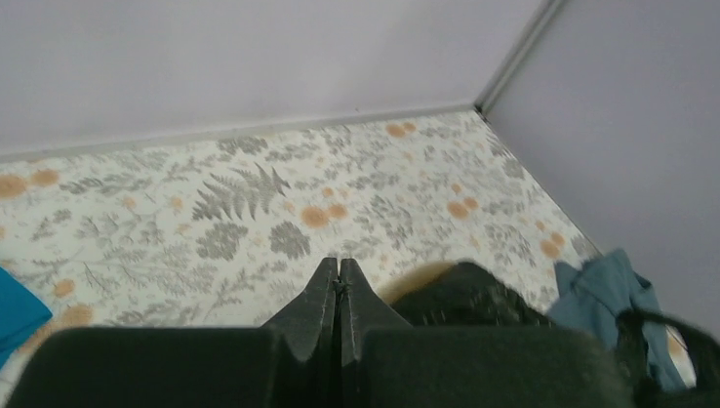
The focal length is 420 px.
Which is farther from the spot the photo was taken from, pixel x=596, y=210 or pixel x=620, y=279?
Pixel x=596, y=210, I'd say.
Is it pixel x=606, y=85 or pixel x=81, y=165 that's closer to the camera?
The closer one is pixel x=81, y=165.
Tell me how far it is between pixel x=370, y=20 and pixel x=620, y=279. Answer in millimeters. Roughly is fine.
~592 mm
Which of the two, pixel x=598, y=125 or pixel x=370, y=20, is further from the camera?
Farther: pixel x=598, y=125
i need the depth for pixel x=98, y=239
Answer in millimeters. Roughly is fine.
I'd say 489 mm.
Find the distance between pixel x=81, y=165 and pixel x=98, y=239. Answer in millimeters. Roughly is fine.
About 123 mm apart.
dist pixel x=596, y=210 to pixel x=606, y=85 (millimeters)? Roughly is fine.
roughly 243 mm
